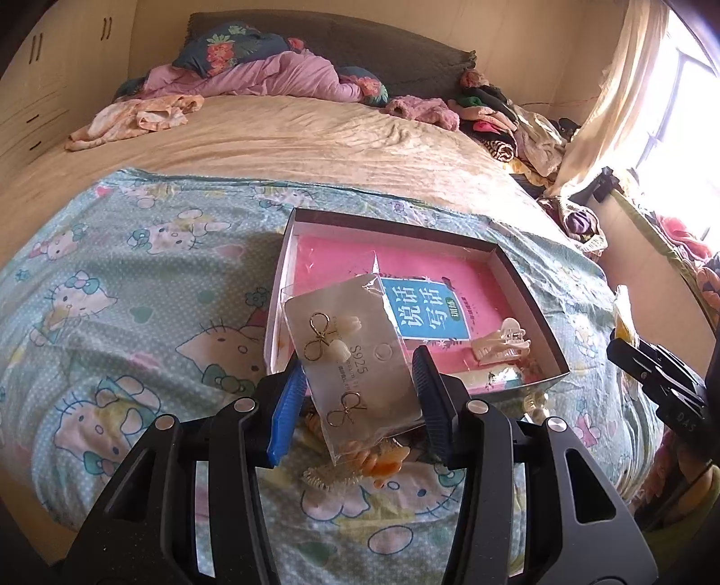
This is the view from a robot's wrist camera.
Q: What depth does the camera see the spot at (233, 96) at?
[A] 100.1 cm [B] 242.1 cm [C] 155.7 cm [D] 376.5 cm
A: A
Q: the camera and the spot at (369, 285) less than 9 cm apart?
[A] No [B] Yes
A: A
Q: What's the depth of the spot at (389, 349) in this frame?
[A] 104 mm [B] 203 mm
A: A
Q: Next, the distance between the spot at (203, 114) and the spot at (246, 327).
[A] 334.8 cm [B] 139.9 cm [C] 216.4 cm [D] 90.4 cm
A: D
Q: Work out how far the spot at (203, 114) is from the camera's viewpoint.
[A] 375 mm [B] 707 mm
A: B
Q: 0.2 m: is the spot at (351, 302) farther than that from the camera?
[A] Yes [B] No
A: B
